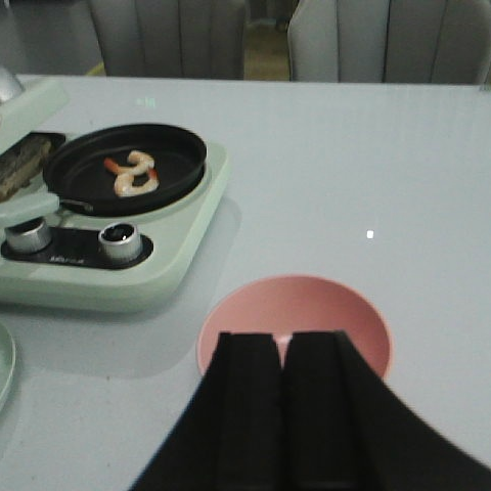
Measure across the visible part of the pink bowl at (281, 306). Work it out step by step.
True size ≈ 13.1 cm
Edges: (205, 323), (386, 327)
Apparent size = √((386 − 205)² + (327 − 323)²) = 181 px
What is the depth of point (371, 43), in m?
1.270
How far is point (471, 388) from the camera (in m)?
0.384
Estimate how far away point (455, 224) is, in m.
0.554
